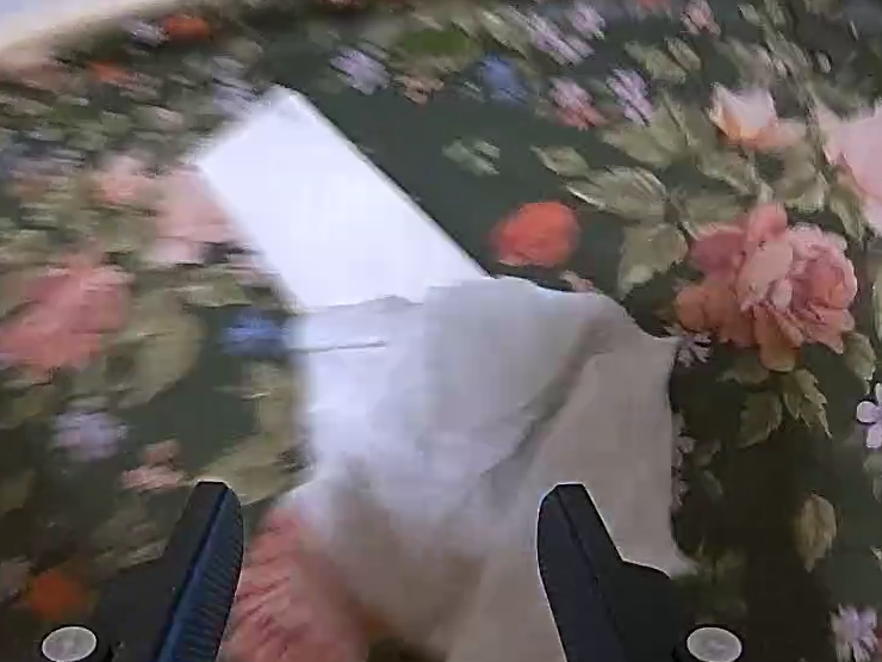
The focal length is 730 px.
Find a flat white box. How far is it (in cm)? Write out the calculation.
Position in the image: (331, 216)
Edges: (277, 277), (380, 172)
Size in pixels = √((380 − 277)² + (277 − 172)²) = 147 px
Actual size ≈ 4.8 cm
Distance = focal length × actual size / size in pixels = 730 × 4.8 / 147 = 23.8 cm
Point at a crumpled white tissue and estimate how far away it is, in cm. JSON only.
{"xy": [501, 441], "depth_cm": 18.5}
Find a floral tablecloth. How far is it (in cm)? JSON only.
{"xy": [820, 276], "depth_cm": 19.4}
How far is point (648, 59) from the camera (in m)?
0.258
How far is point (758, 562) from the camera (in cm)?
16.1
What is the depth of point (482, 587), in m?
0.173
